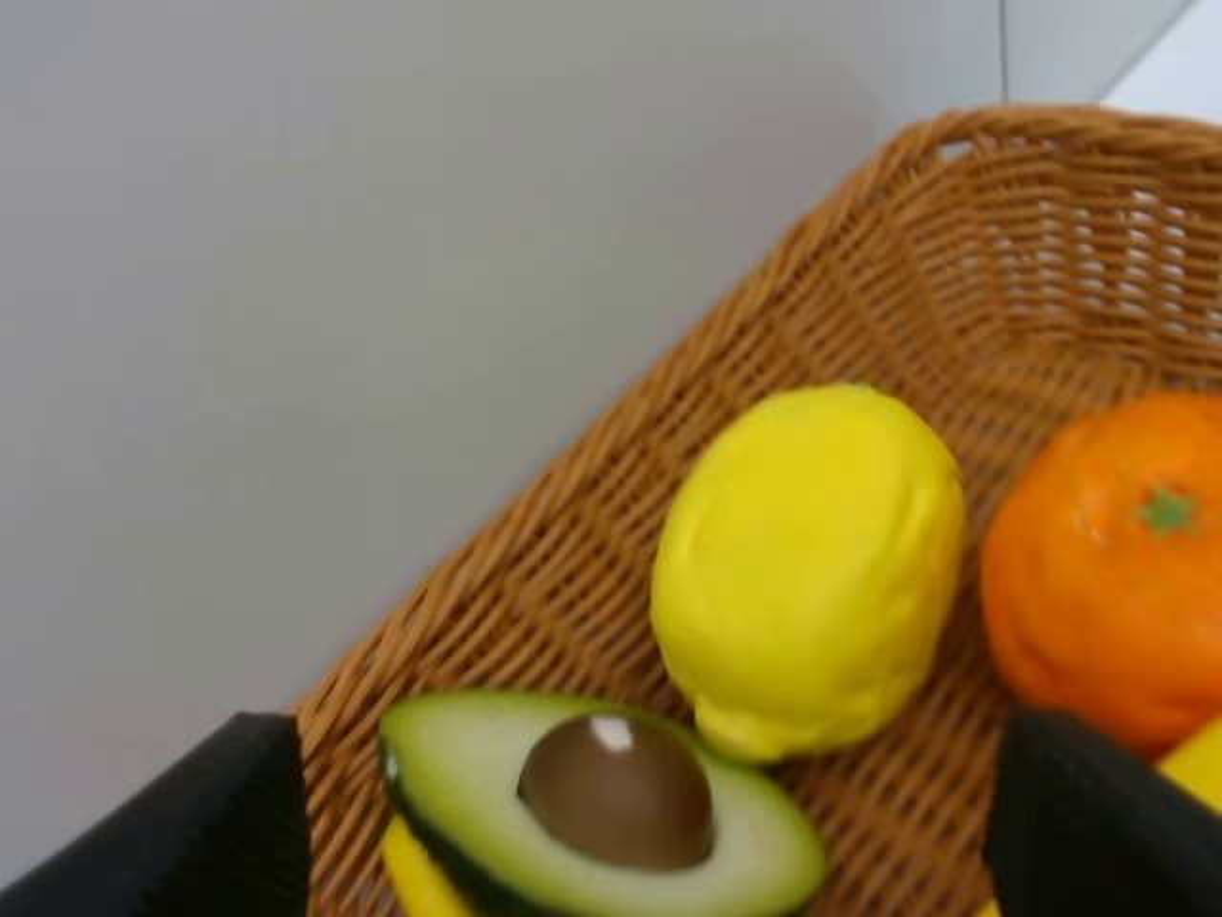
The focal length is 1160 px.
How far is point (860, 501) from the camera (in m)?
0.22
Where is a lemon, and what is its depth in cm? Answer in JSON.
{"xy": [812, 545], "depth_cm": 22.0}
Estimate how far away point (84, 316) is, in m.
0.19
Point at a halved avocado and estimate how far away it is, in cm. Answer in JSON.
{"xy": [455, 749], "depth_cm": 22.0}
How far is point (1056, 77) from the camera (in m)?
0.36
